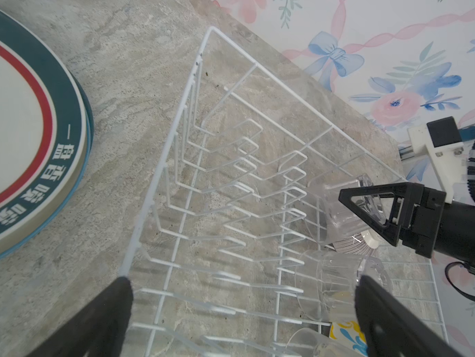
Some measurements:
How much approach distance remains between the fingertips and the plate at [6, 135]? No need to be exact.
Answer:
11 cm or so.
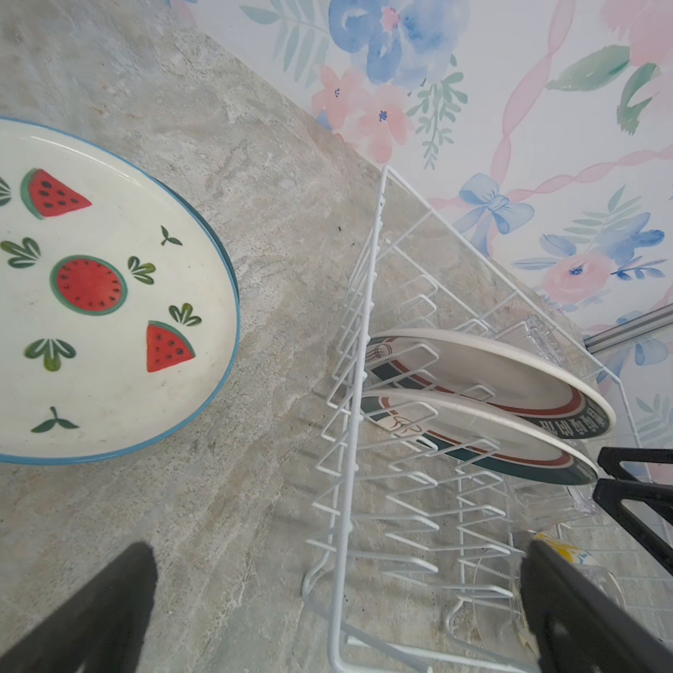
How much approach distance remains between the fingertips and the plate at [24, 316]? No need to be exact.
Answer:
13 cm or so.
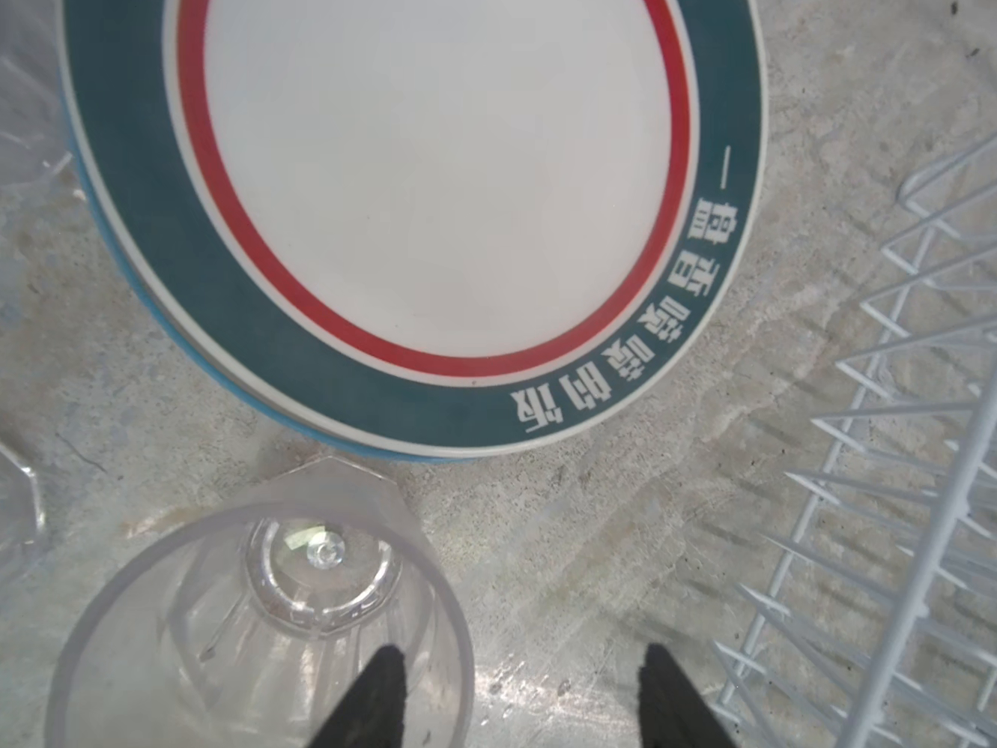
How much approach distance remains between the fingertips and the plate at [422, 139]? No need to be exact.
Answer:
11 cm or so.
